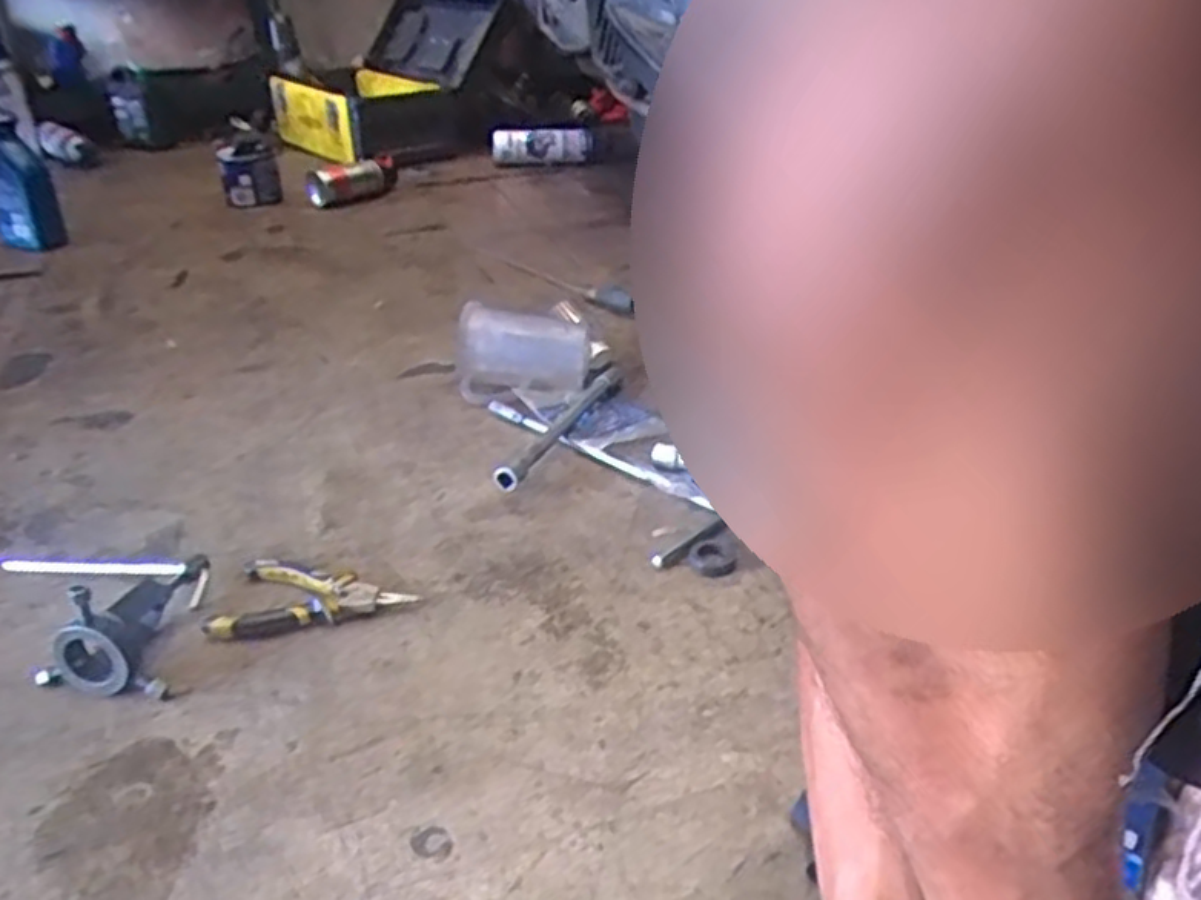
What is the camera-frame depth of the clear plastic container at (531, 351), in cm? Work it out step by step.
Edge pixels: (456, 351), (590, 351)
Actual size parallel to the image plane ~ 14.4 cm
Size in pixels = 590 - 456 = 134 px
Focal length ~ 960 px
Depth = focal length * actual size / size in pixels = 960 * 14.4 / 134 = 103.2 cm
